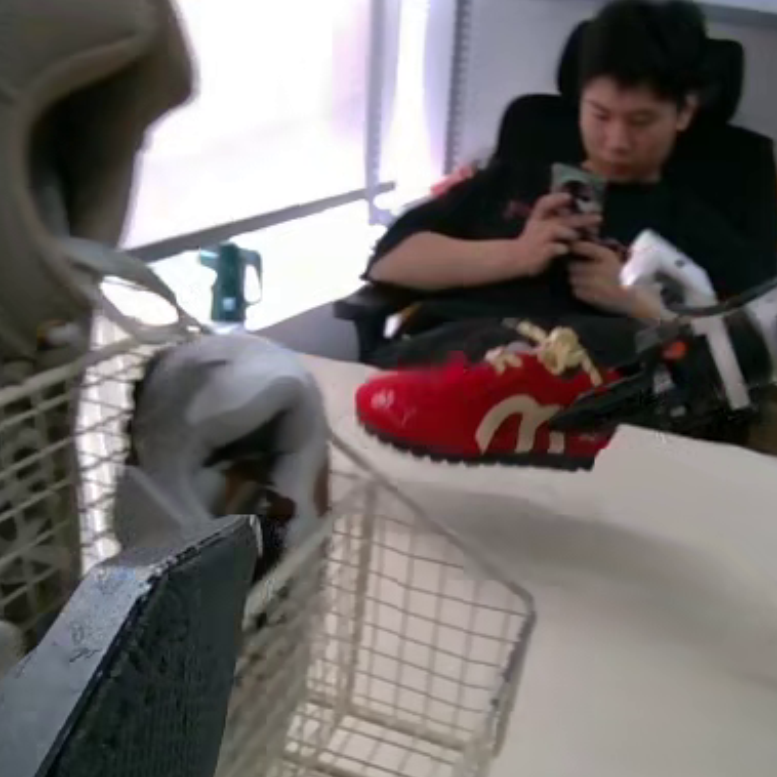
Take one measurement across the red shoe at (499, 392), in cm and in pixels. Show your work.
Real size ≈ 13.4 cm
Edges: (364, 385), (577, 397)
Apparent size = sqrt((577 - 364)^2 + (397 - 385)^2) = 213 px
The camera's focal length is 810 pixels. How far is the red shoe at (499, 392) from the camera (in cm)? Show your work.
Depth = focal length * real size / apparent size = 810 * 13.4 / 213 = 51.0 cm
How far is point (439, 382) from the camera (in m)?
0.494
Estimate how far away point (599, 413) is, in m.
0.506
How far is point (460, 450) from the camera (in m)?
0.496
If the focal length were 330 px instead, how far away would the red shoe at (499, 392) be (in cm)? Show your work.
Depth = focal length * real size / apparent size = 330 * 13.4 / 213 = 20.8 cm
